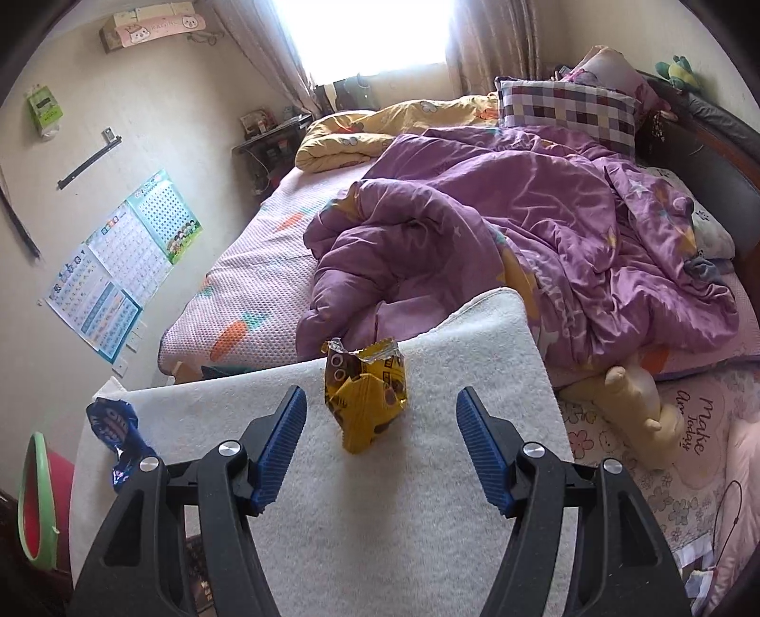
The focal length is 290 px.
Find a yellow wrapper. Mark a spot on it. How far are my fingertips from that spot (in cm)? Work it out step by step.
Where the fingertips would meet: at (382, 400), depth ≈ 12.9 cm
Yellow wrapper: at (365, 384), depth ≈ 13.4 cm
Forward = object depth - fingertip depth = 13.4 - 12.9 = 0.5 cm
Right of the fingertips ≈ -0.8 cm
Down from the fingertips ≈ -0.6 cm
Distance = √(forward² + right² + down²) = √(0.5² + (-0.8)² + (-0.6)²) = 1.1 cm
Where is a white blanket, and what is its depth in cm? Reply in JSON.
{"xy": [394, 528], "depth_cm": 11.5}
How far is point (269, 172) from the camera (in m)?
2.284
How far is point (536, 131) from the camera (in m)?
0.849
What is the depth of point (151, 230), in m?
1.323
